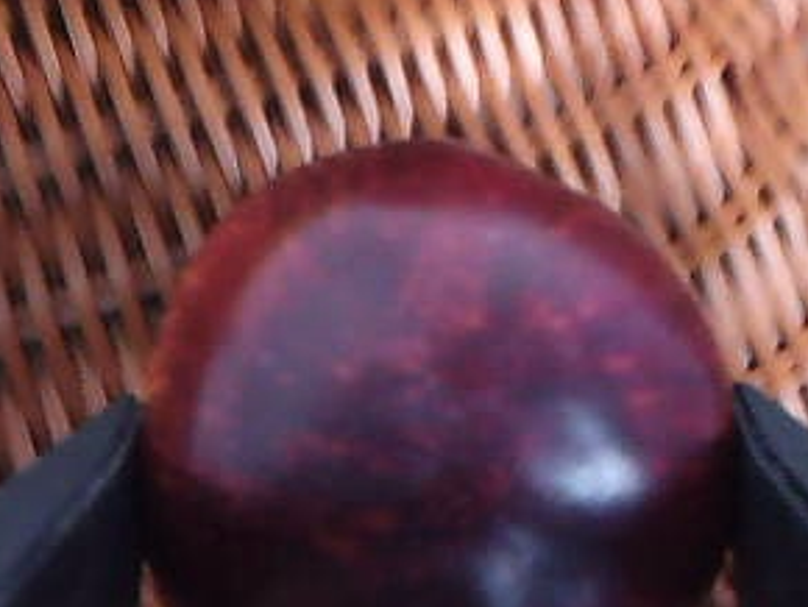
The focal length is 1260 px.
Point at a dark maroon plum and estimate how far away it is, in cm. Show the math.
Location: (441, 393)
Endpoints: (162, 338), (720, 557)
Span in pixels = √((720 - 162)² + (557 - 338)²) = 599 px
Physical span ≈ 5.1 cm
Depth = focal length × physical span / span in pixels = 1260 × 5.1 / 599 = 10.7 cm
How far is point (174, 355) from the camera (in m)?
0.11
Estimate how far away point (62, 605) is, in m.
0.10
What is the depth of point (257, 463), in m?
0.10
